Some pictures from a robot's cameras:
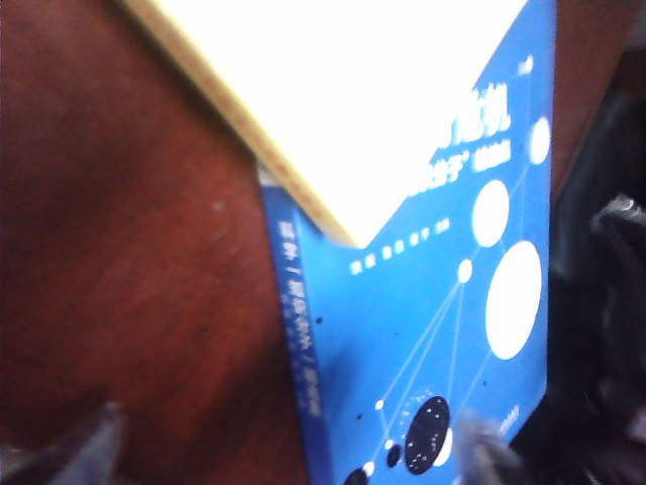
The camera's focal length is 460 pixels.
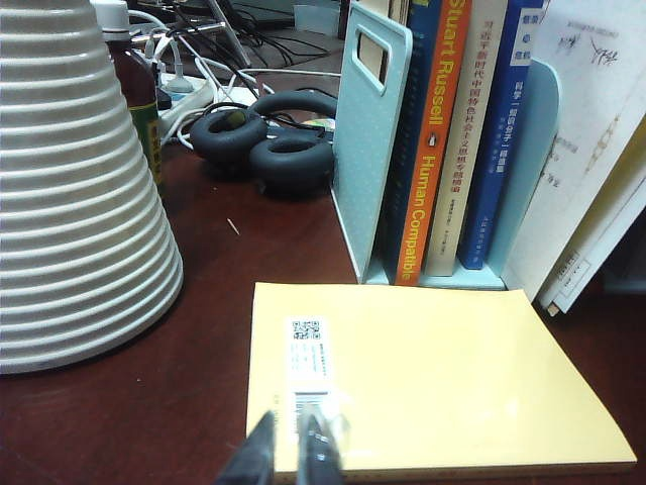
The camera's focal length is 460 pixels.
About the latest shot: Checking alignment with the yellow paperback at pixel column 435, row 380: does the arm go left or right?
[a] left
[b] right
[b] right

